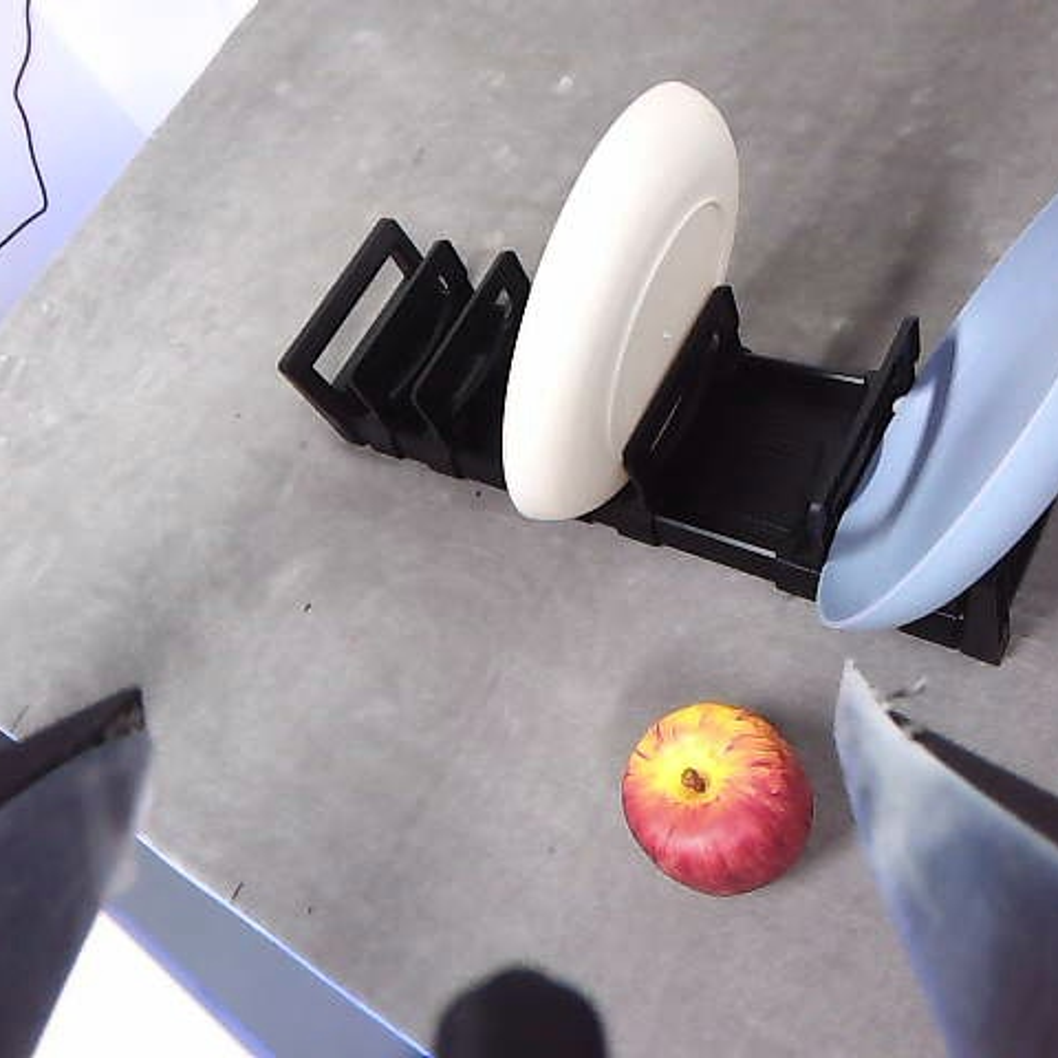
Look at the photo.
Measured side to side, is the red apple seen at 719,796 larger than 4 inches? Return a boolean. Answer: False
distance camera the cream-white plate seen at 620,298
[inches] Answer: About 14.7 inches
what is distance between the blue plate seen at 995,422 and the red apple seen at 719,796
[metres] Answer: About 0.191 metres
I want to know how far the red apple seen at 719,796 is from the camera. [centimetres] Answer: About 37.5 centimetres
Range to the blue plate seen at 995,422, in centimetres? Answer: About 41.0 centimetres
